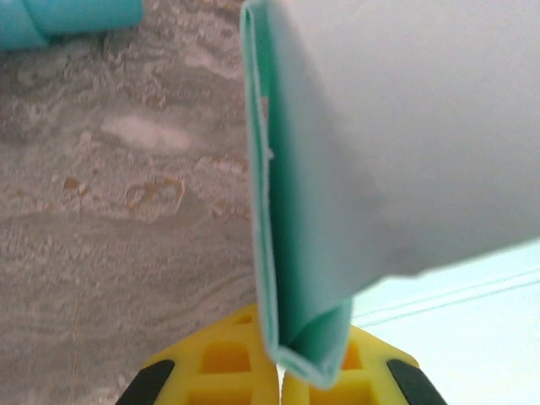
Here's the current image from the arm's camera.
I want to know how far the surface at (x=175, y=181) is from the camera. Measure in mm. 130
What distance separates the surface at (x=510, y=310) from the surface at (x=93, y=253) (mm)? 186
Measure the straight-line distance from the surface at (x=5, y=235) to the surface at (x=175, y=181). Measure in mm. 61
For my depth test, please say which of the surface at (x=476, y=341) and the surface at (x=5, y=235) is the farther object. surface at (x=476, y=341)
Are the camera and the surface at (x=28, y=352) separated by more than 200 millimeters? no
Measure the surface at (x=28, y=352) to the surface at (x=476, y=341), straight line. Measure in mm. 180
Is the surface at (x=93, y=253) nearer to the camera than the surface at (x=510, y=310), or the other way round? surface at (x=93, y=253)
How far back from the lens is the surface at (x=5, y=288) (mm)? 113
